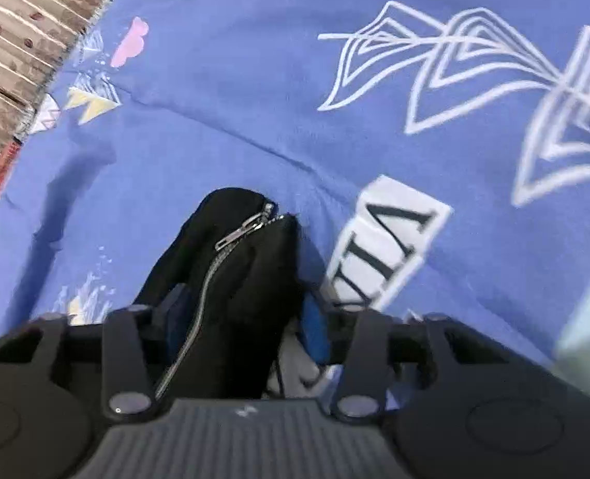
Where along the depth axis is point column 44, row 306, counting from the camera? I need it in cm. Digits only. 43.9
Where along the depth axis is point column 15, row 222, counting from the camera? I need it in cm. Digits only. 51.2
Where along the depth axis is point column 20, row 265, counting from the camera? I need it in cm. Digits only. 49.0
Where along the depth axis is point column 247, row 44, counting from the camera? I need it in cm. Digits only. 29.6
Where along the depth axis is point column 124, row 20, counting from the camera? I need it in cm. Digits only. 50.4
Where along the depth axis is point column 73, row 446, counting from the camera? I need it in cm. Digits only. 4.3
